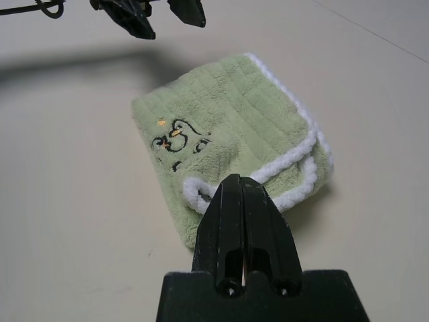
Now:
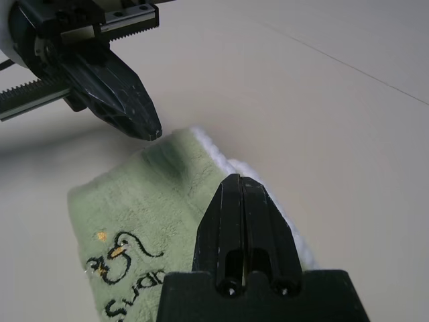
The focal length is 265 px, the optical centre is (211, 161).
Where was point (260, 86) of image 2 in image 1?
[294, 44]
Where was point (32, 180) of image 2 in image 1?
[98, 93]
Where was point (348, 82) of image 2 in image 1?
[377, 50]
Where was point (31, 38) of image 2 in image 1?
out of view
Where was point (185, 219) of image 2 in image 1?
[230, 120]
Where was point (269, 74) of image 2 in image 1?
[304, 36]
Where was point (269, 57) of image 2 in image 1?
[305, 22]
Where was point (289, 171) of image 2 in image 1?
[314, 110]
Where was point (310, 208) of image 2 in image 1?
[329, 138]
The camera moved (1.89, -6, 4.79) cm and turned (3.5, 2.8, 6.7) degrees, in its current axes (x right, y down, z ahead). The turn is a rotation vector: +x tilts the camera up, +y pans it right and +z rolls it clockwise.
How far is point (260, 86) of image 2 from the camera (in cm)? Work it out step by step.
Match in image 1: (294, 44)
Lens distortion: small
Corrected for the turn = (294, 44) rotated by (-3.5, -2.8, -6.7) degrees = (265, 56)
Shift in y = 56 - 86 = -30 px
Pixels from centre = 56 - 161 = -105 px
Depth = (focal length * move down - pixels from centre * move ahead) / shift = (265 * (-6) - (-105) * 4.79) / (-30) = (-1590 - (-502.95)) / (-30) = -1087.05 / (-30) = 36.2 cm
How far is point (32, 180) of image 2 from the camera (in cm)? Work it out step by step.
Match in image 1: (98, 93)
Lens distortion: small
Corrected for the turn = (98, 93) rotated by (-3.5, -2.8, -6.7) degrees = (78, 123)
Shift in y = 123 - 180 = -57 px
Pixels from centre = 123 - 161 = -38 px
Depth = (focal length * move down - pixels from centre * move ahead) / shift = (265 * (-6) - (-38) * 4.79) / (-57) = (-1590 - (-182.02)) / (-57) = -1407.98 / (-57) = 24.7 cm
